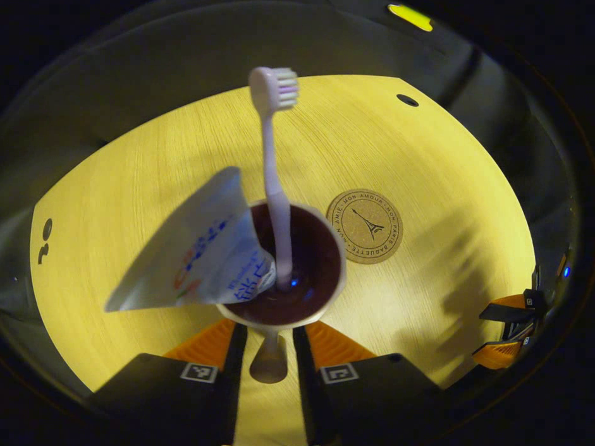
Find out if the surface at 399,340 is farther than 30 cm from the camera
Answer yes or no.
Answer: no
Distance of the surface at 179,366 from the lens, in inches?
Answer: 2.1
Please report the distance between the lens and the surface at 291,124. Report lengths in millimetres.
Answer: 269
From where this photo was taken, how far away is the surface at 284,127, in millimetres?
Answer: 267
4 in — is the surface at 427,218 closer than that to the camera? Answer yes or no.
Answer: no
